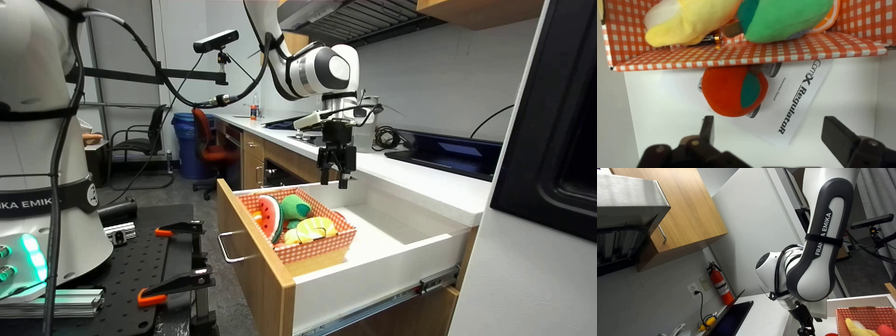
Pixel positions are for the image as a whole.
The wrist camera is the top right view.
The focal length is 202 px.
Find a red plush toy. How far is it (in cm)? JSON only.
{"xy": [727, 90], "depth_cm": 21.8}
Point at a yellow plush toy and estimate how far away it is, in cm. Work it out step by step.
Position in the image: (694, 16)
Opposite edges: (644, 23), (731, 19)
Span in pixels = √((731 - 644)² + (23 - 19)²) = 87 px
True span ≈ 10.0 cm
Depth = focal length × true span / span in pixels = 202 × 10.0 / 87 = 23.2 cm
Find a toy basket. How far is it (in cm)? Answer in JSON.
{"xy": [754, 53], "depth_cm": 18.5}
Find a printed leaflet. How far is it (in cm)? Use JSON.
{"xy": [790, 107], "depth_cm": 28.1}
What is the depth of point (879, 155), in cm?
10.1
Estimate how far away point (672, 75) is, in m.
0.314
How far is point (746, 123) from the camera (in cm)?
30.3
